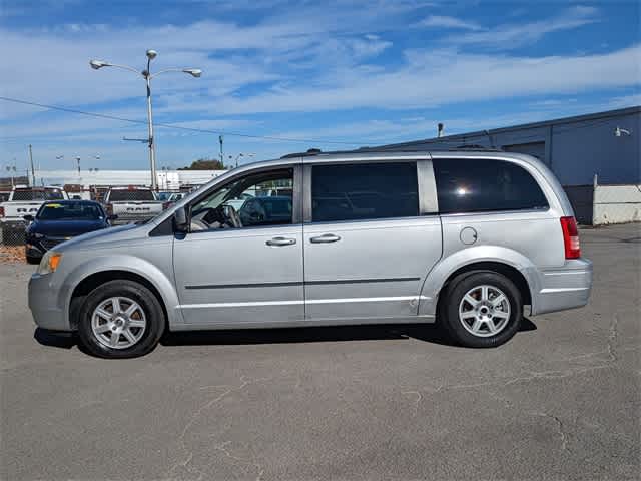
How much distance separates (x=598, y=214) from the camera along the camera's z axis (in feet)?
63.4

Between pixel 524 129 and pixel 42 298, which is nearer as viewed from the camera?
pixel 42 298

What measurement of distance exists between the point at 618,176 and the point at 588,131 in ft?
9.68

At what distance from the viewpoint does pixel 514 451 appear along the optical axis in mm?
3213

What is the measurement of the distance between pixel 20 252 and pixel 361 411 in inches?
504

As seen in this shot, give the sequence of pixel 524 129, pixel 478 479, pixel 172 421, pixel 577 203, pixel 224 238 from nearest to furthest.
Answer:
pixel 478 479, pixel 172 421, pixel 224 238, pixel 577 203, pixel 524 129

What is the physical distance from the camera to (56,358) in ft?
16.8

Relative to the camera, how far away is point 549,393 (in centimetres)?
405

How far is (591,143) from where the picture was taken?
90.4 ft

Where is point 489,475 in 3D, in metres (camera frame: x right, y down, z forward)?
(0.95, 1.32, 2.97)

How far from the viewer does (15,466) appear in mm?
3180

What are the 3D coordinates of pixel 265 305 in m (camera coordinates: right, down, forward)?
(-0.52, 0.61, 4.98)

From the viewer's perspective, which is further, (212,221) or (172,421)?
(212,221)

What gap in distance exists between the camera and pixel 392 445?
3303 millimetres

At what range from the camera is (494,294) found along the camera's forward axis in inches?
202

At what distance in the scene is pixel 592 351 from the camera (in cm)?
504

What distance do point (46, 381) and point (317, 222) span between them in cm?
276

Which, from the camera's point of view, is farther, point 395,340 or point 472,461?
point 395,340

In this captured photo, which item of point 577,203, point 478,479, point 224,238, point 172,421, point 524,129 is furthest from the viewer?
point 524,129

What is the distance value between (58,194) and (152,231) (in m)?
16.4

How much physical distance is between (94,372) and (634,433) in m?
4.25

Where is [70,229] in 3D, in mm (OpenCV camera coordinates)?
(-5277, -222, 11125)

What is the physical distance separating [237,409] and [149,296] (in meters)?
1.66
